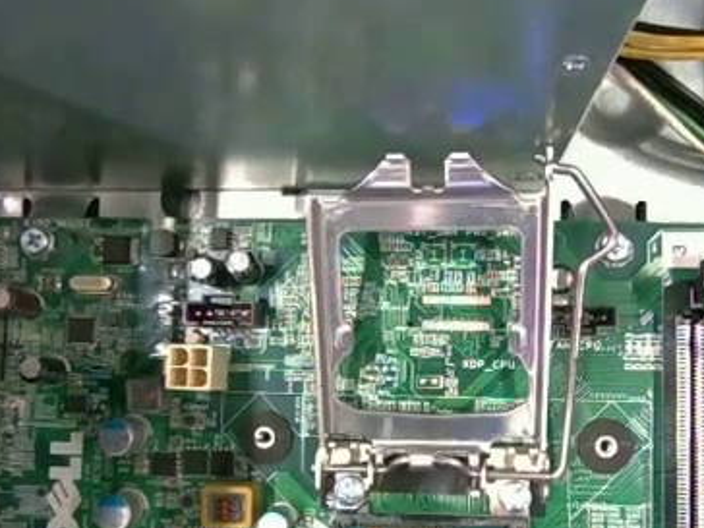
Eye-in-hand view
What is the distance between the camera and the spot at [136, 227]?
A) 181 millimetres
B) 109 millimetres
A) 181 millimetres
What's the camera's distance to the motherboard at [84, 486]?
A) 174 millimetres
B) 661 millimetres
C) 89 millimetres
D) 339 millimetres
A) 174 millimetres
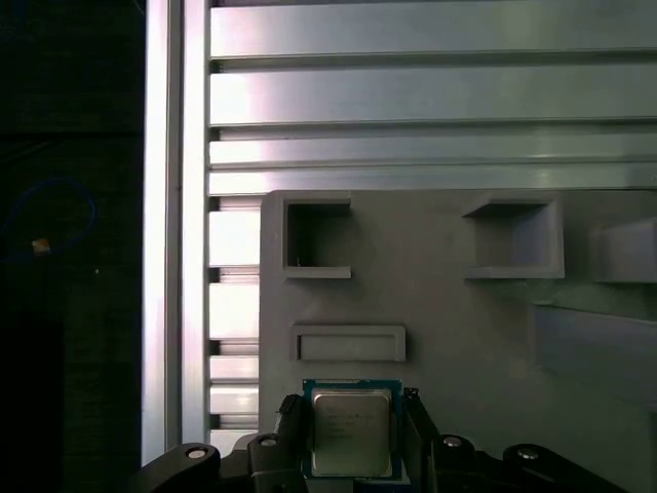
What is the distance between the camera and the spot at [346, 472]?
A) 335 millimetres
B) 148 millimetres
C) 223 millimetres
D) 505 millimetres
B) 148 millimetres
What's the camera's distance to the cpu at [349, 432]?
A) 72 millimetres
B) 148 millimetres
C) 103 millimetres
B) 148 millimetres
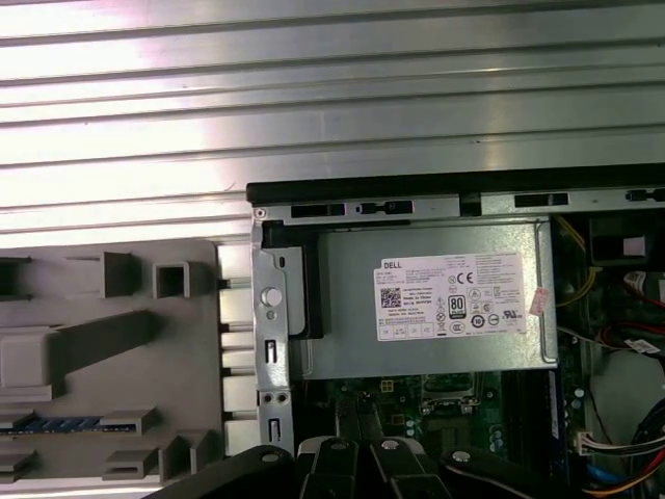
What is the distance between the camera and the spot at [607, 185]?
A) 202 millimetres
B) 100 millimetres
A) 202 millimetres
What's the camera's distance to the spot at [604, 381]?
A) 49 millimetres
B) 185 millimetres
C) 96 millimetres
D) 357 millimetres
D) 357 millimetres
